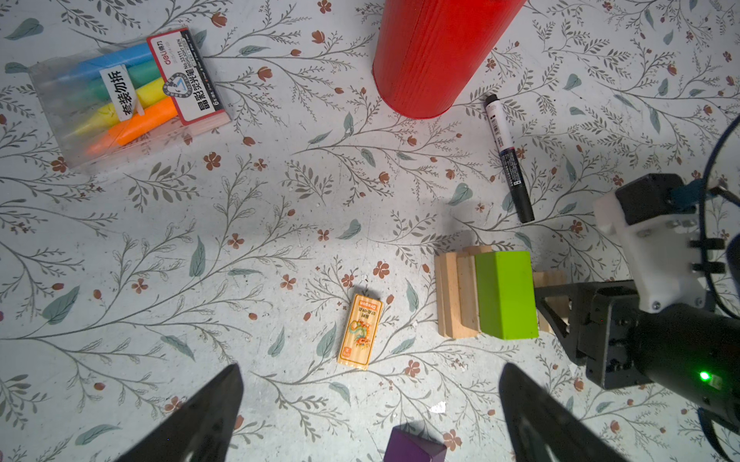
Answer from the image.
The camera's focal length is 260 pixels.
Does a band rising from the image's bottom edge touch the purple block at pixel (x=407, y=446) before it touches the lime-green block at pixel (x=507, y=310)?
(A) yes (B) no
=> (A)
If the photo is trimmed a little at a time from the bottom, which of the purple block at pixel (x=407, y=446) or the lime-green block at pixel (x=507, y=310) gets cut off first?
(A) the lime-green block (B) the purple block
=> (B)
